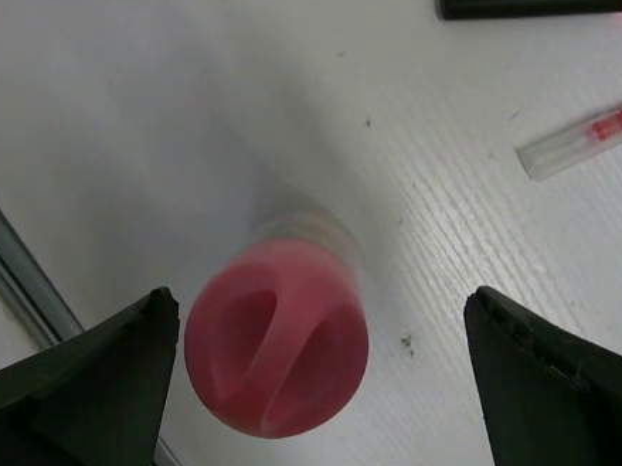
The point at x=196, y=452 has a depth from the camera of 10 inches.
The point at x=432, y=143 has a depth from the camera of 9 inches.
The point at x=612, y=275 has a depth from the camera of 9 inches.
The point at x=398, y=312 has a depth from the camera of 10 inches.
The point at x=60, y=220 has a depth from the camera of 10 inches.
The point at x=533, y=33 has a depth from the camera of 9 inches.
